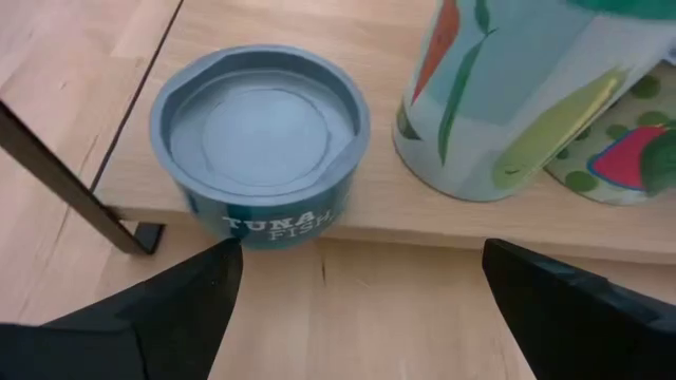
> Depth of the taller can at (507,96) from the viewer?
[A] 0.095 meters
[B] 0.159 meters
A
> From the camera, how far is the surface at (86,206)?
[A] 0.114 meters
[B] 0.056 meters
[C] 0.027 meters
A
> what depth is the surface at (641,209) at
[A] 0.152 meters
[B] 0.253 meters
A
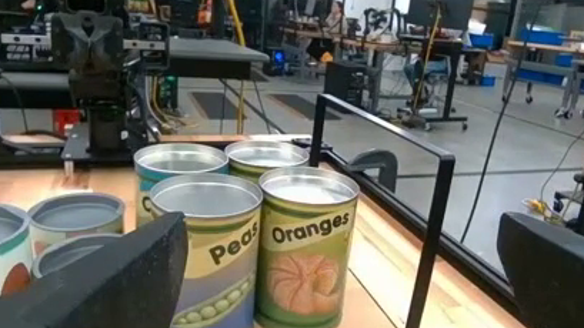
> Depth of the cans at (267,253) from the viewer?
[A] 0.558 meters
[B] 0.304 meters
B
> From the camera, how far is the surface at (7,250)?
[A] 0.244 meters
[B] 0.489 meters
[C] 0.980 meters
A
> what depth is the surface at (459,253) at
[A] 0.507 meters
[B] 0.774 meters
A
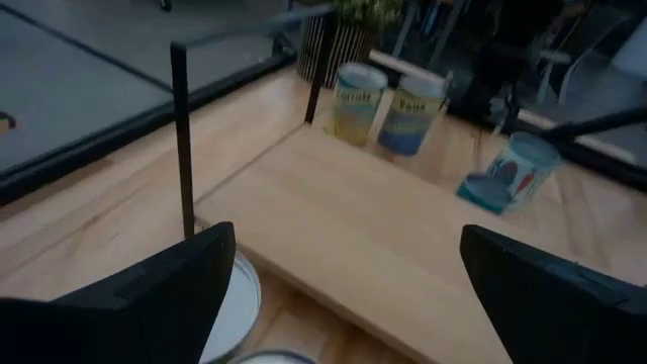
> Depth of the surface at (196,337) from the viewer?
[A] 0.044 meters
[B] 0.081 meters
B
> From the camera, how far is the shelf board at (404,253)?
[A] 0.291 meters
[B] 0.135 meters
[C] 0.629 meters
A
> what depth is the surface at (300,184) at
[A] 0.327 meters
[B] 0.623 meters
A
